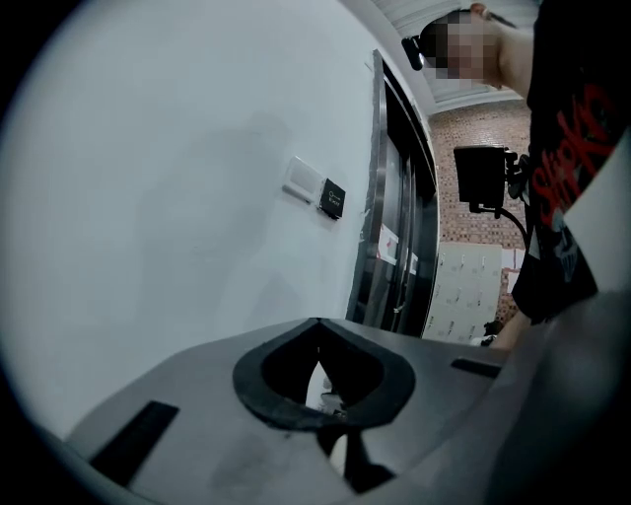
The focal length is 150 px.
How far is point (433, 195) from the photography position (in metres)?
1.798

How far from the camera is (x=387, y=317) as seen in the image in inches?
43.47

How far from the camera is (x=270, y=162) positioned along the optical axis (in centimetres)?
27.9

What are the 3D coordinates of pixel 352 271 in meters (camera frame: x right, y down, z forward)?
(0.116, 0.066, 0.468)

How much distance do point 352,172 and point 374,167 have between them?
0.138 metres

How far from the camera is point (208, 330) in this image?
0.679ft

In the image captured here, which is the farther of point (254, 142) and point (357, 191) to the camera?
point (357, 191)

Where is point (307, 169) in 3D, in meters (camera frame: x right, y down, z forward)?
(-0.023, -0.201, 0.335)

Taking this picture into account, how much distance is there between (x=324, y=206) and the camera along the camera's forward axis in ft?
1.213

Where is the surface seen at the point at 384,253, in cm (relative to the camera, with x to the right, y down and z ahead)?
(47.3, 1.8, 98.7)

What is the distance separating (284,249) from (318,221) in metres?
0.121

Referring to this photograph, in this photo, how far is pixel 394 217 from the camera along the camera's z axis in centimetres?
112.8

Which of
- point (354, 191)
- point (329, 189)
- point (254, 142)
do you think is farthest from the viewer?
point (354, 191)

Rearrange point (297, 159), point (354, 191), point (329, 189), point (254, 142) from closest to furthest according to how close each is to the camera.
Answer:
point (254, 142) → point (297, 159) → point (329, 189) → point (354, 191)

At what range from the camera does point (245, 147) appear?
0.785 ft

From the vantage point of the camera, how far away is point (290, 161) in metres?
0.309

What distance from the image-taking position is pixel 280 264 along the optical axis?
304mm

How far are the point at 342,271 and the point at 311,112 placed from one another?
0.484m

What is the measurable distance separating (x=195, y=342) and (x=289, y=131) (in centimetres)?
48.2

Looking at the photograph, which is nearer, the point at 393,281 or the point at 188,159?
the point at 188,159

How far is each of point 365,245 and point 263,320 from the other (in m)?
0.368

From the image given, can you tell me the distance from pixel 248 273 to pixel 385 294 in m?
1.088

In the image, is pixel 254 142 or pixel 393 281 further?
pixel 393 281
